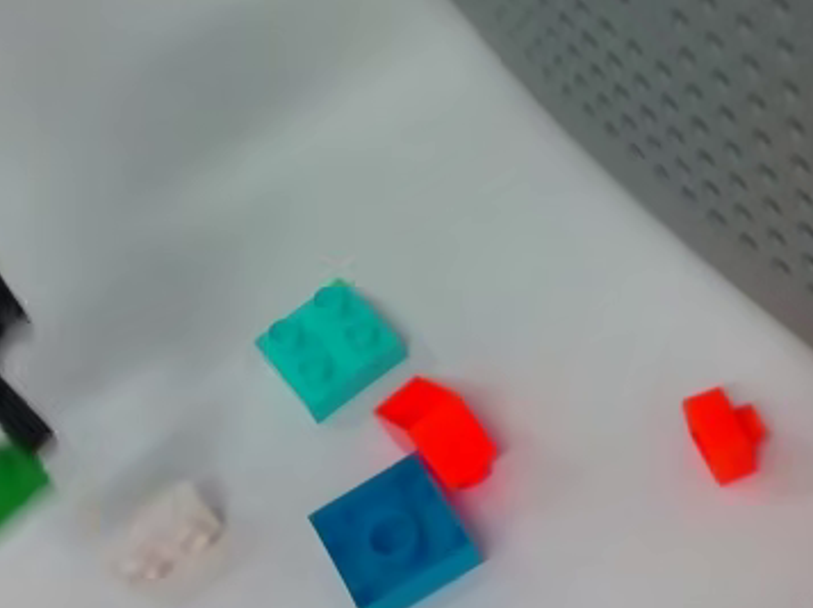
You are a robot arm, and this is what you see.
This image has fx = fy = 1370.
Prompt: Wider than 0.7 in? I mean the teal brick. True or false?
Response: True.

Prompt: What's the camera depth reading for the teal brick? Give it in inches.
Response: ~15.0 in.

